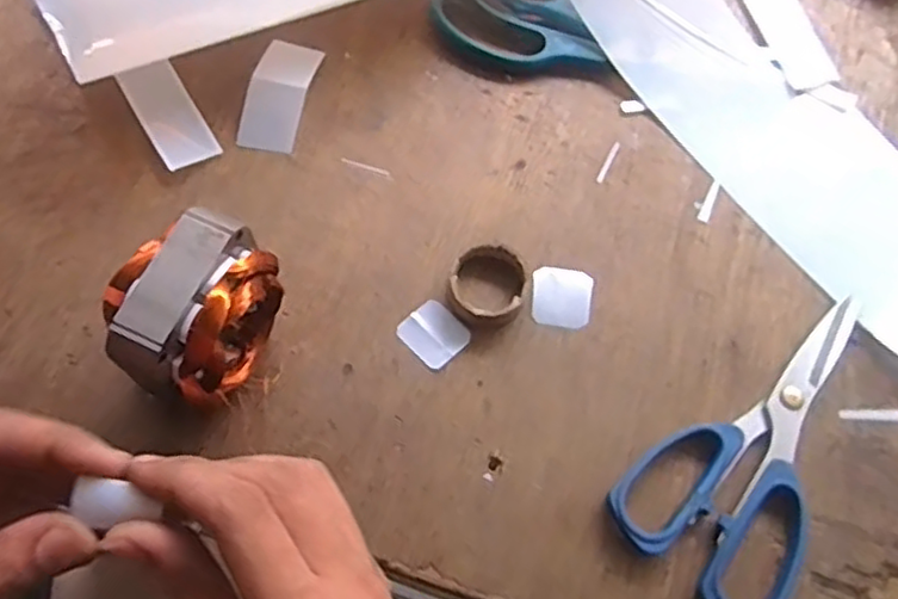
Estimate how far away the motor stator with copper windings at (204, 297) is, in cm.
34.7
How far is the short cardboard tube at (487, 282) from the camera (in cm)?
39.4
